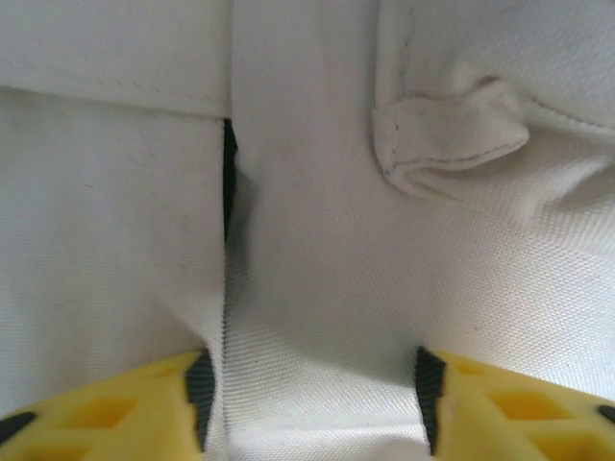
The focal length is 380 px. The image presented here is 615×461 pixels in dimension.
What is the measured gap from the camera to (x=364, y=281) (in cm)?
9.2

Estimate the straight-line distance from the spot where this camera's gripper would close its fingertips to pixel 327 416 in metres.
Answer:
0.02

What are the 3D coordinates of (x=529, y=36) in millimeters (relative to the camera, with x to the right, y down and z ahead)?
(40, -35, 67)

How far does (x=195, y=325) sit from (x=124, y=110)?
5.1cm

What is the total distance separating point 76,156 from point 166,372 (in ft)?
0.16

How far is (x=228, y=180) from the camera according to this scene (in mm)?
88

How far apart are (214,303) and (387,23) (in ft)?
0.24

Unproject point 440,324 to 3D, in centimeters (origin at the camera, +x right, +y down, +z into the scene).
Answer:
(3.4, 2.4, 9.6)

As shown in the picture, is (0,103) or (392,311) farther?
(392,311)

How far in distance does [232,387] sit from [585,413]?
72mm

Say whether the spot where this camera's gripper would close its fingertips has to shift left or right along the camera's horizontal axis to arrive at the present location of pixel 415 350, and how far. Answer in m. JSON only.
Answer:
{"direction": "right", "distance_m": 0.026}

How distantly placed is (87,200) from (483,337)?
99 millimetres

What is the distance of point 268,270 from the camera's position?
0.09 meters

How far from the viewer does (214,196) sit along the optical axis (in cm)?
8.5

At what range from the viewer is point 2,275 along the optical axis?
7.8 cm

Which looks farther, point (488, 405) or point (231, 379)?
point (231, 379)

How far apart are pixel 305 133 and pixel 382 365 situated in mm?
62

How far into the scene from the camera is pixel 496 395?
0.07 m

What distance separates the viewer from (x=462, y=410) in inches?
2.52

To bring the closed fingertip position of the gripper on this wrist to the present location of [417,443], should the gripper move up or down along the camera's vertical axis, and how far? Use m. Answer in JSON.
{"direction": "down", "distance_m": 0.029}

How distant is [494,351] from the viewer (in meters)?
0.10

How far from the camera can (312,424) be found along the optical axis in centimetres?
10.3

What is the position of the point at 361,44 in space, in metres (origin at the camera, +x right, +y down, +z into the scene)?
(0.011, -0.039, 0.080)

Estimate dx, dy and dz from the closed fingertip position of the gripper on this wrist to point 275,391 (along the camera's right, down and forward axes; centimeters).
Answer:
(-1.0, 0.5, 0.0)
